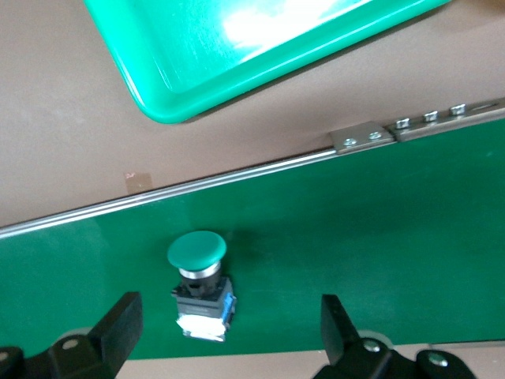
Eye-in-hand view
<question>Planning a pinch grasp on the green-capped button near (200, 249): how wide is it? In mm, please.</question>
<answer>Best guess: 38 mm.</answer>
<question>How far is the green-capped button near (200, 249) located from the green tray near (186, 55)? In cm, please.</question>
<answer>They're about 16 cm apart.</answer>
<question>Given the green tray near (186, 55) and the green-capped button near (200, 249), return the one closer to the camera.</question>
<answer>Closer: the green-capped button</answer>
